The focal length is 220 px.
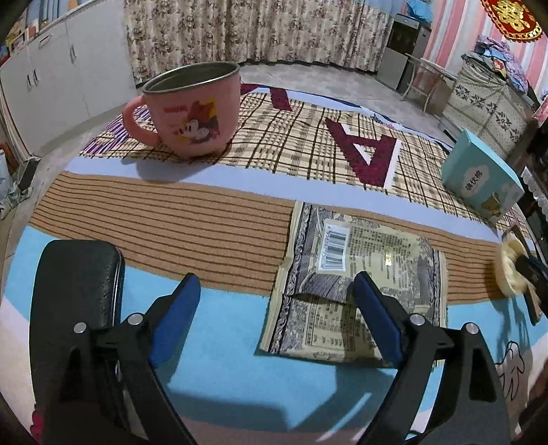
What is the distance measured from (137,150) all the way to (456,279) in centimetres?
31.2

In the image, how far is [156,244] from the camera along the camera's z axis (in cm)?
12.5

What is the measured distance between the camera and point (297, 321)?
4.15 inches

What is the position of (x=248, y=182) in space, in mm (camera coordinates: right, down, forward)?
(-19, -30, 161)

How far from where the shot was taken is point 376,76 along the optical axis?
206.7cm

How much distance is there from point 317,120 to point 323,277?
0.603 ft

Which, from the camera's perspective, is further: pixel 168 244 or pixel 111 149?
pixel 111 149

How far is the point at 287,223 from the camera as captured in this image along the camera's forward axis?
0.144 m

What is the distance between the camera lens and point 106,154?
16.9cm

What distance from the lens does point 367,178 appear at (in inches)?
7.09

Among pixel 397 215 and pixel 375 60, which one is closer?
pixel 397 215

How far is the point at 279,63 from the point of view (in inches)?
73.35

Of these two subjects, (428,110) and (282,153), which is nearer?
(282,153)

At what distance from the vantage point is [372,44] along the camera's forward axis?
1.759m

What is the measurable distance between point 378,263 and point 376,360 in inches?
2.41

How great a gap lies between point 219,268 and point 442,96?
8.873 feet

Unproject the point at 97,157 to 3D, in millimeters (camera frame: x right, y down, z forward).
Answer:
(-187, -67, 166)
